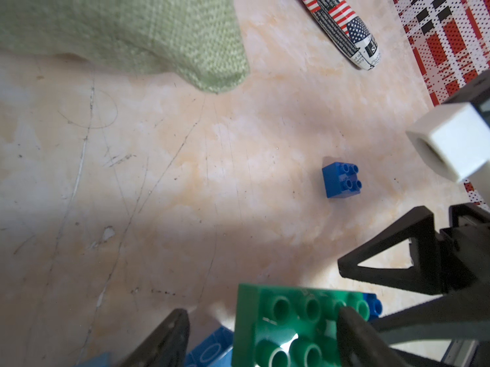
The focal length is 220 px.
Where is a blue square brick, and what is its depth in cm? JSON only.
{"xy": [343, 184], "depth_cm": 21.9}
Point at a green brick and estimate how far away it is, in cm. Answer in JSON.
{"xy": [284, 335], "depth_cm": 8.4}
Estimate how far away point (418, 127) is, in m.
0.119
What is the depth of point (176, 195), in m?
0.153
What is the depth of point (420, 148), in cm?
12.2
